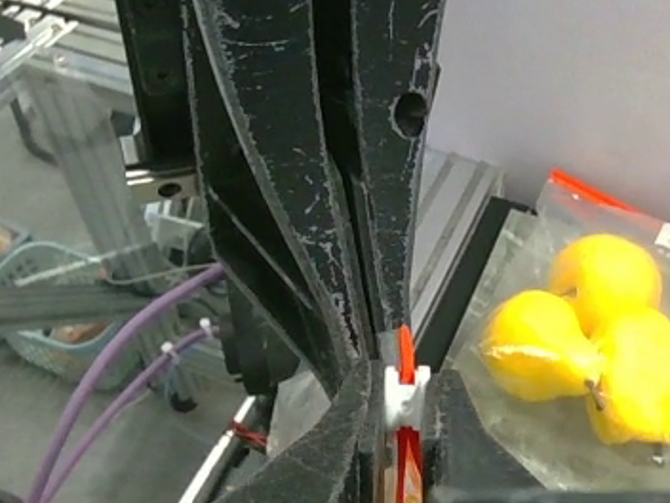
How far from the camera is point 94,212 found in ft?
3.647

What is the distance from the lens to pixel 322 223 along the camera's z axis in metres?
0.156

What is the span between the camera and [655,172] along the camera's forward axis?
0.602 meters

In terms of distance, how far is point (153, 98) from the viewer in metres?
0.180

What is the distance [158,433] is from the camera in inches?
56.47

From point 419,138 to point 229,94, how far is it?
40 mm

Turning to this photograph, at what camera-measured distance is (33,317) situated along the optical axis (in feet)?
3.237

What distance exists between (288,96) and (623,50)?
47.6cm

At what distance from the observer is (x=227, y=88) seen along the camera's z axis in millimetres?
144

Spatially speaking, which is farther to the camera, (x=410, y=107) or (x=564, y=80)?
(x=564, y=80)

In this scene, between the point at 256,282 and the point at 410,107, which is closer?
the point at 410,107

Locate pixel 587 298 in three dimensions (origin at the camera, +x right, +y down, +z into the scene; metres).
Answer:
(0.172, 0.032, 0.493)

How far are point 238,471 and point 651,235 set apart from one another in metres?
0.344

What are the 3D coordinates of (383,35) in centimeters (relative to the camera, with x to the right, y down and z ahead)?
(1.0, -4.1, 14.6)

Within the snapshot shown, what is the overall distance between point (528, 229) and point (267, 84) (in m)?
0.500

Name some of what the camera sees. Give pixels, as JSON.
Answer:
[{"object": "slider", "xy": [410, 393]}]

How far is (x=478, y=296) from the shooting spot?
586 mm

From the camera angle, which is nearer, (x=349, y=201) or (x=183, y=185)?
(x=349, y=201)
